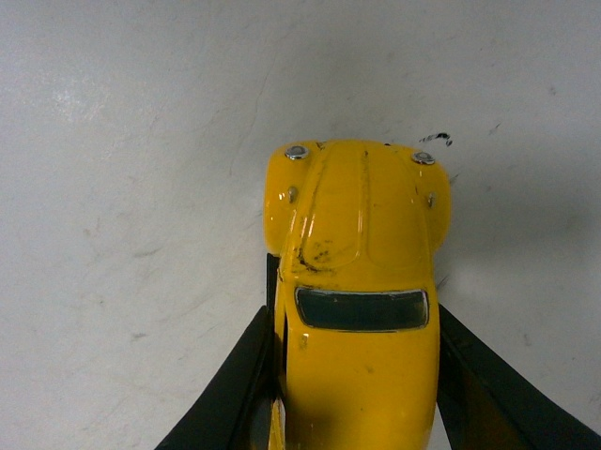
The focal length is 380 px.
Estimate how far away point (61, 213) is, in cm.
10.6
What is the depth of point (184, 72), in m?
0.102
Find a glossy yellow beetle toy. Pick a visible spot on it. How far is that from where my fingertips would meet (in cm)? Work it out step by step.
Where the fingertips would meet: pixel (330, 313), depth ≈ 10.0 cm
Glossy yellow beetle toy: pixel (358, 210), depth ≈ 8.0 cm
Forward = object depth − fingertip depth = 8.0 − 10.0 = -2.0 cm
Right of the fingertips ≈ 0.4 cm
Down from the fingertips ≈ -2.7 cm
Distance = √(forward² + right² + down²) = √((-2.0)² + 0.4² + (-2.7)²) = 3.4 cm
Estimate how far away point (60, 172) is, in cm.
10.4
